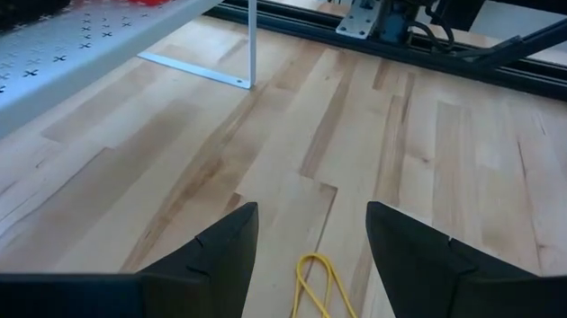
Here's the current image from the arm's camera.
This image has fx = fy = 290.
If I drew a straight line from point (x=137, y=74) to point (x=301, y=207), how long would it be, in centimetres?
~28.5 cm
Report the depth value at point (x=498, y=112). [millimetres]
~368 mm
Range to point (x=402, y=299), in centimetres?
~8.1 cm
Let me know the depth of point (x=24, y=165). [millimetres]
~271 mm
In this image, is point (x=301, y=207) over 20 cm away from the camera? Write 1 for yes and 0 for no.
1
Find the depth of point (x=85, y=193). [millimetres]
~254 mm
